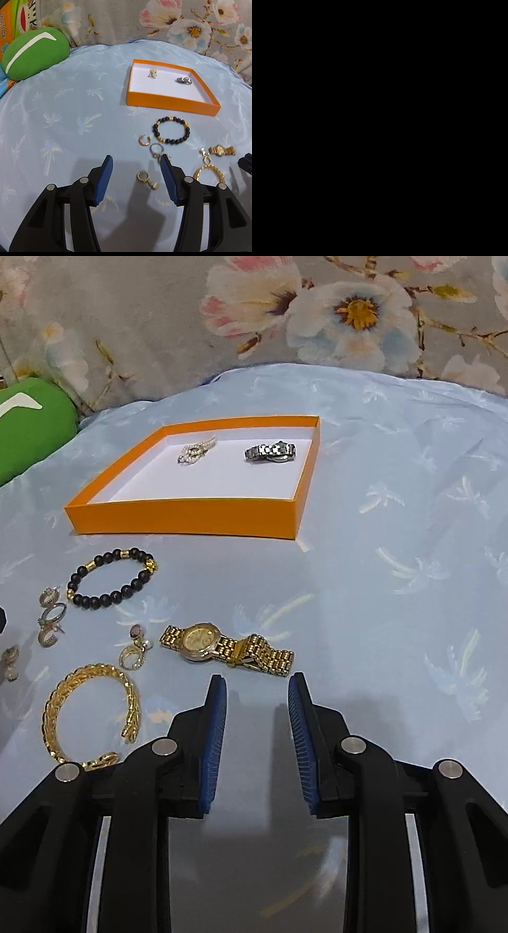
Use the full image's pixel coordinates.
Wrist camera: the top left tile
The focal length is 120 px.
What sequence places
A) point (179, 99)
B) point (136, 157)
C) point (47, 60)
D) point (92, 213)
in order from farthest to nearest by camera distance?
point (47, 60) → point (179, 99) → point (136, 157) → point (92, 213)

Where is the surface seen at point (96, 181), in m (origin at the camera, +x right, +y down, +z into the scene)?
(-0.022, 0.040, 0.078)

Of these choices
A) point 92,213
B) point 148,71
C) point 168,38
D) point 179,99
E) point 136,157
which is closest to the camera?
point 92,213

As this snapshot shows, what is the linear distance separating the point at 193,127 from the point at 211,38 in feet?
1.775

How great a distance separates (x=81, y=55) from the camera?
1.301ft

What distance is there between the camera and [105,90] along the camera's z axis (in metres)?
0.263

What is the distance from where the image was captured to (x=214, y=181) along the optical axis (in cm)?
12.8

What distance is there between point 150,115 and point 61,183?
18.2 centimetres

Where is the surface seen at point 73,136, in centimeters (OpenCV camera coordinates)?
(-8.4, 1.6, 17.8)

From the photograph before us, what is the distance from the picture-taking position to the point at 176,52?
16.25 inches

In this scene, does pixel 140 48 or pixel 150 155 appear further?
pixel 140 48

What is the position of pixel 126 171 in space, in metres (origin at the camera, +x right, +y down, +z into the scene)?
(-0.001, 0.059, 0.145)

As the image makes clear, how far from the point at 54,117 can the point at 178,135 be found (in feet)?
0.762

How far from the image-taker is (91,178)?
0.270ft

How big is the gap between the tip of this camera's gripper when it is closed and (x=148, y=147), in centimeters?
4.5

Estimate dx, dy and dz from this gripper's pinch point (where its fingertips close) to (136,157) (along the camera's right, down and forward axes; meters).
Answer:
(0.004, 0.008, 0.029)

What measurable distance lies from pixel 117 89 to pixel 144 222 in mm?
256

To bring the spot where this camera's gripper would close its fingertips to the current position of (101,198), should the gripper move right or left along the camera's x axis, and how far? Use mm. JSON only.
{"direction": "left", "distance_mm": 30}

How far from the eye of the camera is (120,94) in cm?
25.5

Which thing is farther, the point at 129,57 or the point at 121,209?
the point at 129,57

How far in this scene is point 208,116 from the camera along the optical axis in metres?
0.221

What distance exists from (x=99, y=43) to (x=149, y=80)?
0.387 meters

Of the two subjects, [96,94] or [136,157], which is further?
[96,94]

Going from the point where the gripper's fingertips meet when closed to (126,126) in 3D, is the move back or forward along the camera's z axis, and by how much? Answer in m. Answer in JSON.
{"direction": "forward", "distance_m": 0.065}

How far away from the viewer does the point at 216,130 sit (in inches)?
7.64

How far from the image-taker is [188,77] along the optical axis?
347 mm

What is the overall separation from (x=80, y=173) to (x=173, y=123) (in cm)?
17.4
